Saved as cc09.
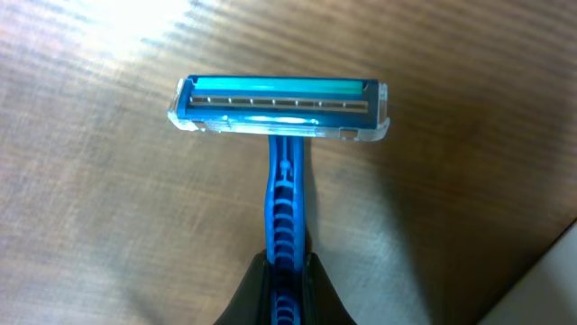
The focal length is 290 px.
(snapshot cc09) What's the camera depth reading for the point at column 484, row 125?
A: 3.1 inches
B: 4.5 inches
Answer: A
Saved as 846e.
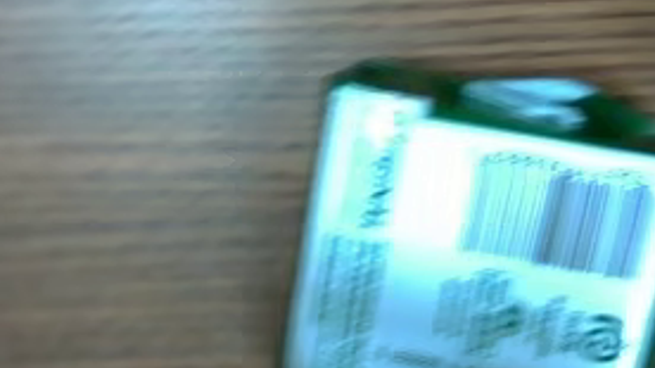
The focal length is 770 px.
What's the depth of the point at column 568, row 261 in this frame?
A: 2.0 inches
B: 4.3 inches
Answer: B
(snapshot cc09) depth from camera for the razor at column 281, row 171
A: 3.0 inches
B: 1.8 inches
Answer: A
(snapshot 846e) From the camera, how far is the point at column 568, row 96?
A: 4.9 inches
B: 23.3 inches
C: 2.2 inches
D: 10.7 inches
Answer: A
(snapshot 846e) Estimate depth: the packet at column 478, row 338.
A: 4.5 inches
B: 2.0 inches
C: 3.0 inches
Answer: A
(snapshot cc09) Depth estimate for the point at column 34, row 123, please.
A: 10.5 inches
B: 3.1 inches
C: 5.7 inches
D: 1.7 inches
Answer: B
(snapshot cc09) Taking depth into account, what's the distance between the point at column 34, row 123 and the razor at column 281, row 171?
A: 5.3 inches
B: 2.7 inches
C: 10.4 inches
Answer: B
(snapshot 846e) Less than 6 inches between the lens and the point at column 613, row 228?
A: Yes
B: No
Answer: A
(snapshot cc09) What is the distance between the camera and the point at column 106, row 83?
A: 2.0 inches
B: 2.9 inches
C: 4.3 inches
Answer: B
